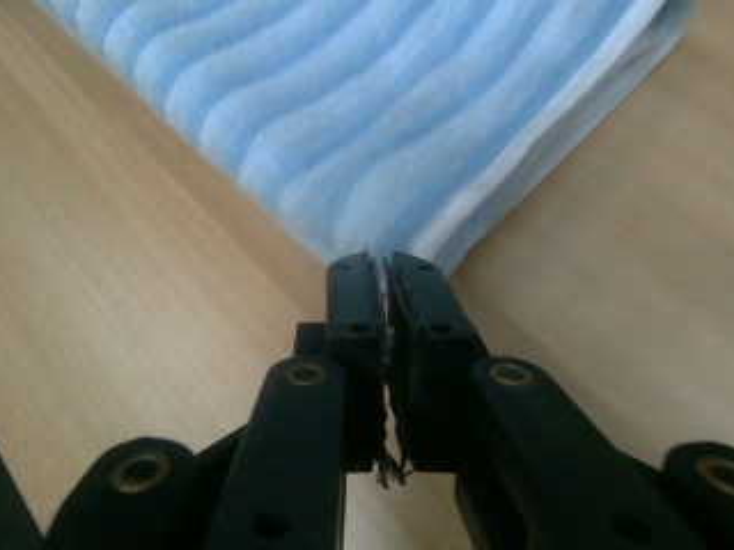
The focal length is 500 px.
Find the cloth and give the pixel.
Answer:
[372,104]

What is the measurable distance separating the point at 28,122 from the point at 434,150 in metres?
0.165

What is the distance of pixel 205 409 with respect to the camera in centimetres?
14.6

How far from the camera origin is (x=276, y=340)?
15.0 centimetres

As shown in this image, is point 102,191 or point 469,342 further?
point 102,191

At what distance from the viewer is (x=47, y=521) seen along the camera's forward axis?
140mm

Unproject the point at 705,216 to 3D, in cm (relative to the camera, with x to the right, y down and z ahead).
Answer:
(9.5, -1.7, 14.7)

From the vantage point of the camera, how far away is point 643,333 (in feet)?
0.456

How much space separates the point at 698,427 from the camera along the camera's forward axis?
130 millimetres

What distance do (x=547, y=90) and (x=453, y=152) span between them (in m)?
0.038

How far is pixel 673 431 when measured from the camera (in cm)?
13.1

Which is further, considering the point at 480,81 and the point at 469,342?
the point at 480,81

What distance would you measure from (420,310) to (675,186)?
10.9 cm

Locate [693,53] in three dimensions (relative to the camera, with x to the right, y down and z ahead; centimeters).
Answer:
(10.3, -7.0, 16.4)

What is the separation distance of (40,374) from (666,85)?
0.221 m

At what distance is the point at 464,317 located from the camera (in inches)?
3.24

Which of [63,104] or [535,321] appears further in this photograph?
[63,104]

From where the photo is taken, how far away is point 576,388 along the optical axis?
0.137 meters
